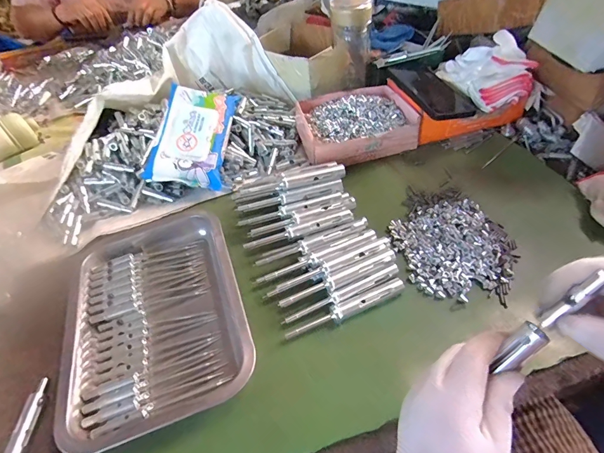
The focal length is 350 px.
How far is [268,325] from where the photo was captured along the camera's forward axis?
15.43 inches

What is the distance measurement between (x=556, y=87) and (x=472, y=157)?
0.527ft

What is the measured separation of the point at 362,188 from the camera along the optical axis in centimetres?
50.2

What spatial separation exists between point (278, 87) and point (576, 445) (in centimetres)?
69.4

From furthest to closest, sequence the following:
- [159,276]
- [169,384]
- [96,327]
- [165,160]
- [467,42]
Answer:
[467,42], [165,160], [159,276], [96,327], [169,384]

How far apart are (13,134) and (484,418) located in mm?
842

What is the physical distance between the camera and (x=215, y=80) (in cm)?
70.1

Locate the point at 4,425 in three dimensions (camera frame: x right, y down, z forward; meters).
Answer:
(-0.309, 0.207, 0.369)

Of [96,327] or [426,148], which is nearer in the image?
[96,327]

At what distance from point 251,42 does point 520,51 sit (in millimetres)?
454

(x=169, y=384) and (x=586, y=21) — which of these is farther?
(x=586, y=21)

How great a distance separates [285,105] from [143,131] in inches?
10.25

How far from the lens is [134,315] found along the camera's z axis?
1.350 ft

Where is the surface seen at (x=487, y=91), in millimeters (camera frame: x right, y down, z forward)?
(272, -199, 520)

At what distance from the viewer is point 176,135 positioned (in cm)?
54.4

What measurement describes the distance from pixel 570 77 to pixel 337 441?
0.564 metres

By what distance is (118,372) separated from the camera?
370 mm

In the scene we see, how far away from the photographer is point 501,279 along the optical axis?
1.325ft

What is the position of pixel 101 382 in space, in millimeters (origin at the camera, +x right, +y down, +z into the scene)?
(-207, 161, 366)

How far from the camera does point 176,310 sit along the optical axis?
0.419 m

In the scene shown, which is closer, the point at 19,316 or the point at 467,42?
the point at 19,316

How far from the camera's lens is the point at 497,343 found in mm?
256

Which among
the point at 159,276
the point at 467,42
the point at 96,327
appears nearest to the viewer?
the point at 96,327
